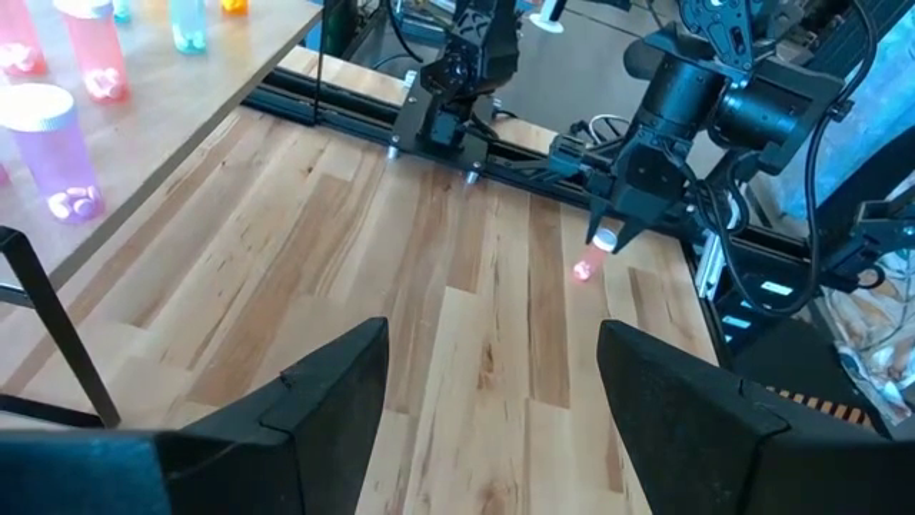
Q1. Nudging the pink bottle near (112,92) so it sits nearer the image's vertical centre line means moving it which way, right or left?
A1. right

Q2. On which side of the white cap near (36,105), left or right as the camera sees it, should a brace go so it doesn't tip when the gripper pushes it sideways?
A2. left

